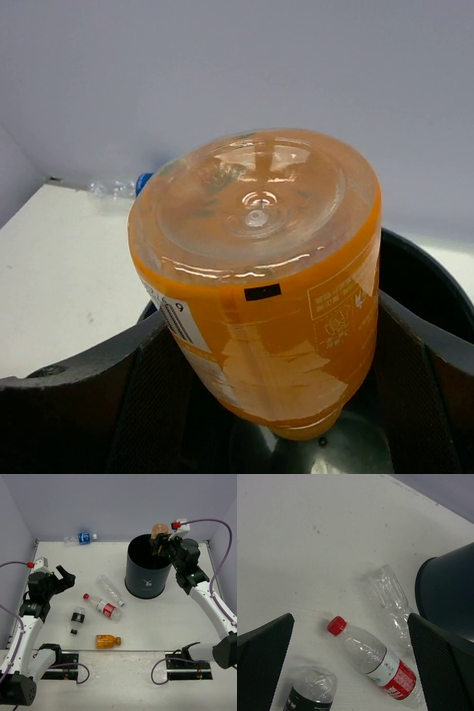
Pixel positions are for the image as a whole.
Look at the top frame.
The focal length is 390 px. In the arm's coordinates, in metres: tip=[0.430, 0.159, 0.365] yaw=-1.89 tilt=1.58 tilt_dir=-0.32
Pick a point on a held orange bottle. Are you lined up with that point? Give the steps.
Held orange bottle: at (261, 287)
Going straight down, the gripper lands at: (284, 290)
Error right in the picture ≈ 0.003 m
Error up in the picture ≈ -0.036 m
Picture right, in the arm's axes = (cos(yaw), sin(yaw)) = (cos(-1.89), sin(-1.89)) = (-0.314, -0.949)
Picture up, in the arm's axes = (-sin(yaw), cos(yaw)) = (0.949, -0.314)
Move = error right * picture right + error up * picture up = 0.003 * (-0.314, -0.949) + (-0.036) * (0.949, -0.314) = (-0.035, 0.008) m
Target = tip + move = (0.430, 0.159) + (-0.035, 0.008) = (0.395, 0.167) m
Length of the move = sqrt((-0.035)^2 + 0.008^2) = 0.036 m
Lined up (within 0.02 m)? 0.036 >= 0.02, so no
